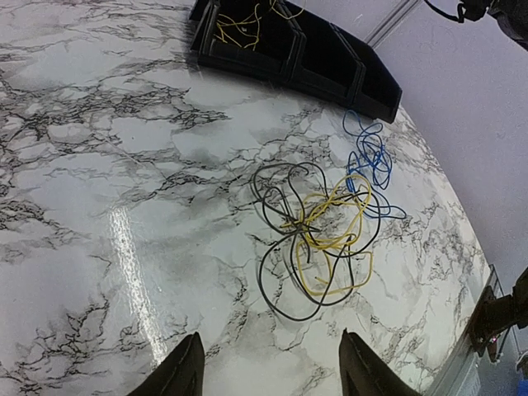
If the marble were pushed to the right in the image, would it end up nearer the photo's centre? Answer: yes
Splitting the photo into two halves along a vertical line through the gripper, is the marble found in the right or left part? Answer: left
